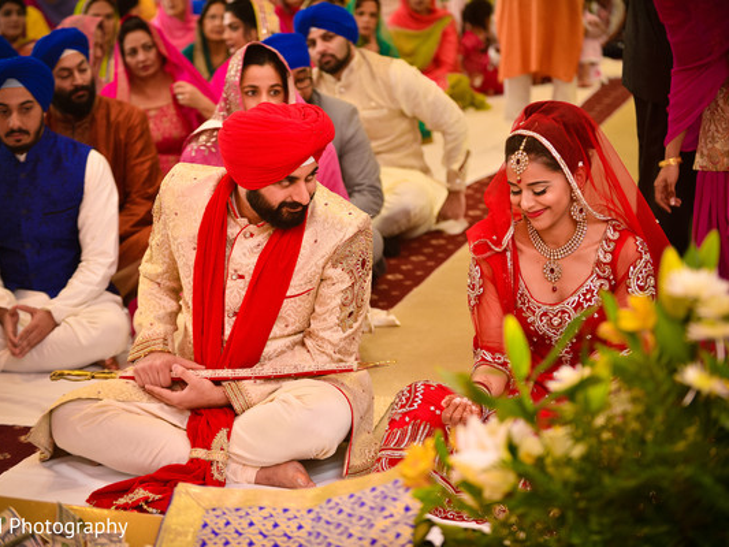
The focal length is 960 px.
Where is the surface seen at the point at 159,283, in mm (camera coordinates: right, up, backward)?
(-597, -30, -2787)

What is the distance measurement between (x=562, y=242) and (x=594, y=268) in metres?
0.10

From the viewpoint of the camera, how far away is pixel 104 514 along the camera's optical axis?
2.01 metres

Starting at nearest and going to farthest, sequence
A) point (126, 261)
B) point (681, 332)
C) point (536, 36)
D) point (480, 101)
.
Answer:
1. point (681, 332)
2. point (126, 261)
3. point (536, 36)
4. point (480, 101)

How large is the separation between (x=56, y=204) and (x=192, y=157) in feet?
1.69

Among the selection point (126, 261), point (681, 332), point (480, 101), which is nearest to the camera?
point (681, 332)

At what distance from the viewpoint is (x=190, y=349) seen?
2.72 m

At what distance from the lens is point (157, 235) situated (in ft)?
9.07

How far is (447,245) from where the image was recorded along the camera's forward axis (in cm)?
469

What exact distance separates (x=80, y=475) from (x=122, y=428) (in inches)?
8.5

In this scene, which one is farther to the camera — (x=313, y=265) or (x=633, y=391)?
(x=313, y=265)

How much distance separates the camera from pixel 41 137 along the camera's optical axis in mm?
3492

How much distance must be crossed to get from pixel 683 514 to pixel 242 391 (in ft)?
5.36

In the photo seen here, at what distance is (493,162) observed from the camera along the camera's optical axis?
6.54m

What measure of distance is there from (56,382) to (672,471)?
2.62 meters

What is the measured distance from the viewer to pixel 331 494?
189 cm

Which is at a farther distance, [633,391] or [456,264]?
[456,264]

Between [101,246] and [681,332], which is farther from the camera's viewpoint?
[101,246]

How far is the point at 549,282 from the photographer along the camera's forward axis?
2460 mm

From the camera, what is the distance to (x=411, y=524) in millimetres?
1737

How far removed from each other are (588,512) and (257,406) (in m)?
1.53

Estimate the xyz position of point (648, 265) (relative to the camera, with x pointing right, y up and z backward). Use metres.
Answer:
(0.70, 0.02, -2.38)

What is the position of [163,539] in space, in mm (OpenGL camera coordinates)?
(-396, -523, -1885)
